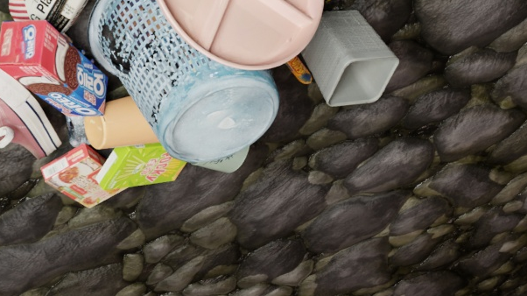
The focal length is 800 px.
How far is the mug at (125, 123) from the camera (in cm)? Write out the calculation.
Edges: (86, 137), (152, 128)
Real size ≈ 9.1 cm
Size in the image = sqrt((152 - 86)^2 + (137 - 128)^2) = 67 px
Depth = focal length * real size / size in the image = 800 * 9.1 / 67 = 108.7 cm
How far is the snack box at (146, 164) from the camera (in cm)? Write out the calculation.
Edges: (95, 176), (185, 161)
Real size ≈ 13.7 cm
Size in the image = sqrt((185 - 95)^2 + (176 - 161)^2) = 91 px
Depth = focal length * real size / size in the image = 800 * 13.7 / 91 = 120.4 cm
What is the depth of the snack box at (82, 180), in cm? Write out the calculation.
Edges: (46, 183), (100, 155)
Real size ≈ 9.1 cm
Size in the image = sqrt((100 - 46)^2 + (183 - 155)^2) = 61 px
Depth = focal length * real size / size in the image = 800 * 9.1 / 61 = 119.3 cm
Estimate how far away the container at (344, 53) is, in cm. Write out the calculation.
Edges: (320, 21), (381, 96)
Real size ≈ 13.7 cm
Size in the image = sqrt((381 - 320)^2 + (96 - 21)^2) = 97 px
Depth = focal length * real size / size in the image = 800 * 13.7 / 97 = 113.0 cm
